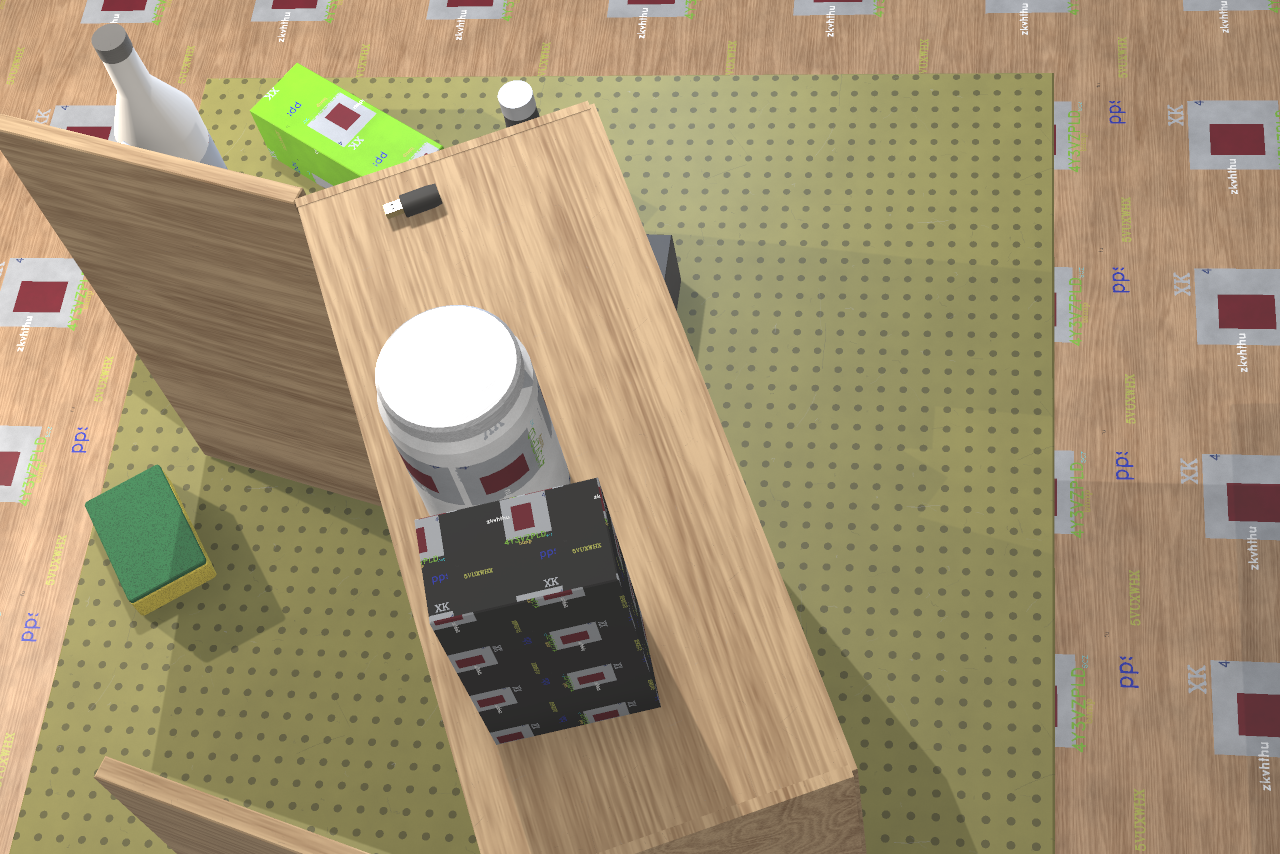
shallower of the box at (332,130) and the jar at (466,410) - the jar
shallower of the sponge at (150,540) and point (404,309) - point (404,309)
shallower of point (643,363) and point (663,246) - point (643,363)
shallower of point (90,479) and point (592,350) - point (592,350)
shallower of point (591,261) and point (1174,511) - point (591,261)
